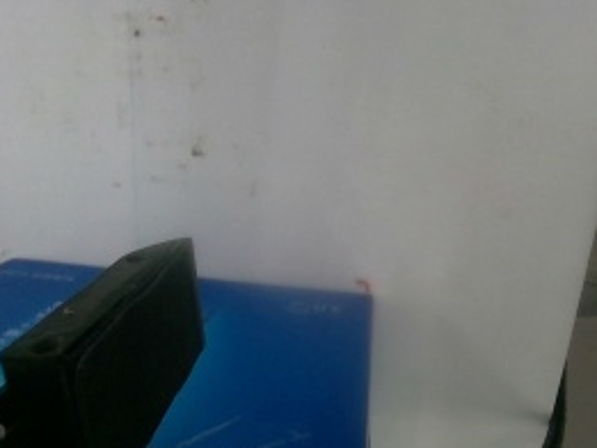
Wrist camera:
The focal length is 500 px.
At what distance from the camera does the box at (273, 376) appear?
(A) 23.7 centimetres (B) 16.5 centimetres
A
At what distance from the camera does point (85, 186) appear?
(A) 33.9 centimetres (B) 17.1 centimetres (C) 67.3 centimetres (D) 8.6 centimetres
A
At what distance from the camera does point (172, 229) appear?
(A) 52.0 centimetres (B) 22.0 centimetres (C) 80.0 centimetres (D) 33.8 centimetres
D
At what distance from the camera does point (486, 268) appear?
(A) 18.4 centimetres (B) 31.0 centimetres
B
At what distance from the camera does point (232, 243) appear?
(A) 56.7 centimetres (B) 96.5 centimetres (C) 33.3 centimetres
C
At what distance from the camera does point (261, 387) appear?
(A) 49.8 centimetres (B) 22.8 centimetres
B
